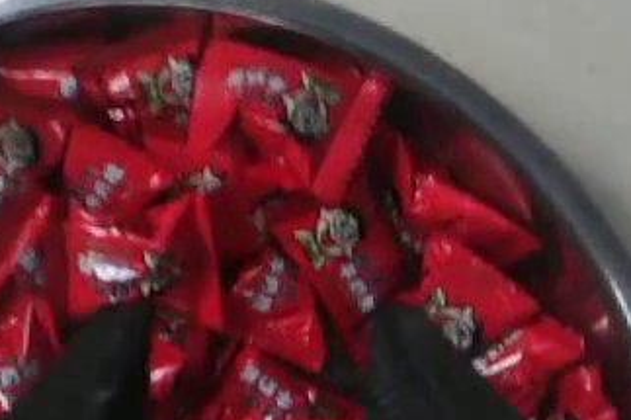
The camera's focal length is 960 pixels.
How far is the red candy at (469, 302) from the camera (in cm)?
20.5
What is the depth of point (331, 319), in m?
0.227
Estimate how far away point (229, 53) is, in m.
0.218
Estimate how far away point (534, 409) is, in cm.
21.5
